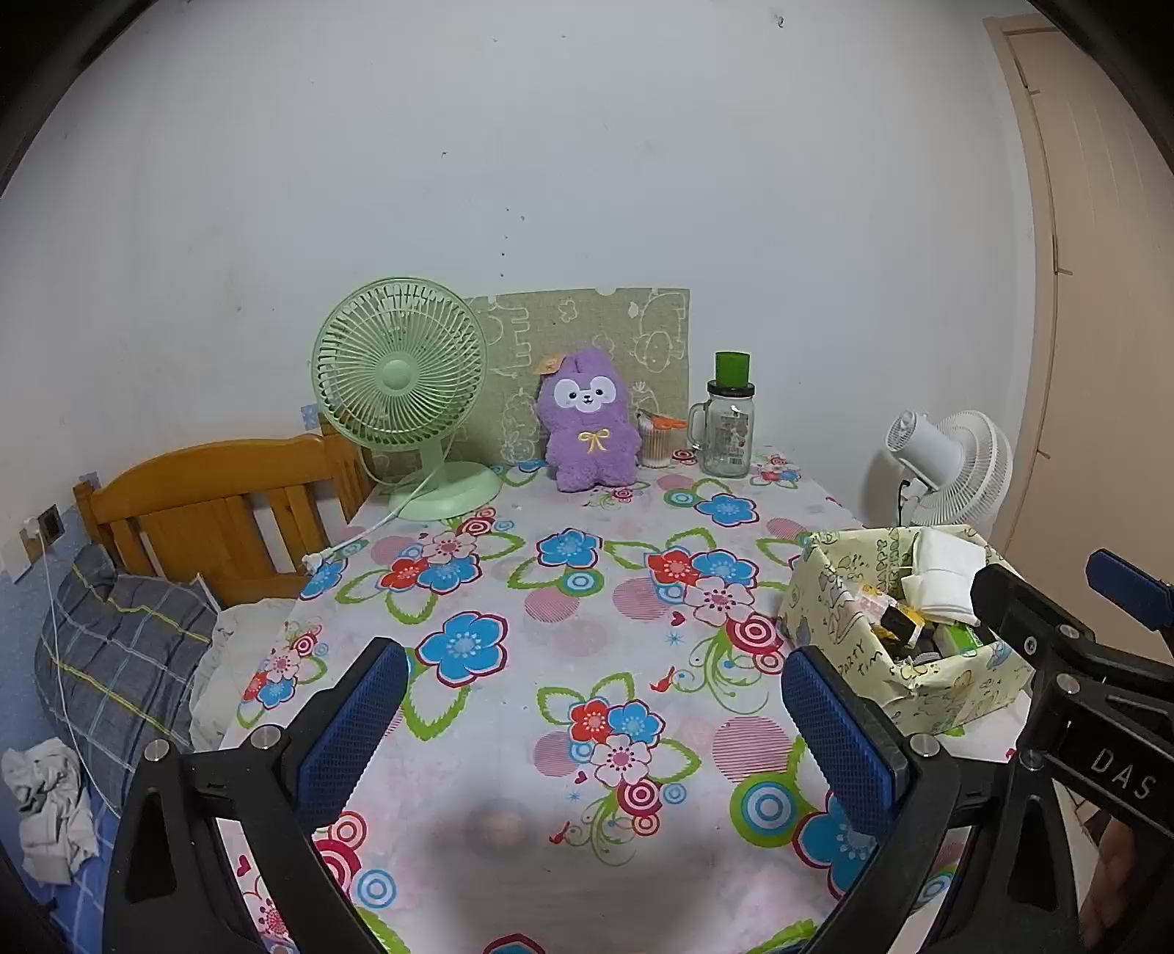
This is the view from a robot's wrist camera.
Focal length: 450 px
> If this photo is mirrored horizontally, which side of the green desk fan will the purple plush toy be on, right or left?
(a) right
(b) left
b
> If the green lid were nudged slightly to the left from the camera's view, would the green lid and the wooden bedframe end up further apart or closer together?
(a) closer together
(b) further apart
a
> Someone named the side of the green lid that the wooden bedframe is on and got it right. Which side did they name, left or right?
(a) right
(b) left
b
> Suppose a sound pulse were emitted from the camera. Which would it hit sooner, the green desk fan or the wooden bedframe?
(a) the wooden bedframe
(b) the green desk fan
b
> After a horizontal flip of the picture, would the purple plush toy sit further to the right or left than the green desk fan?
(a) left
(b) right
a
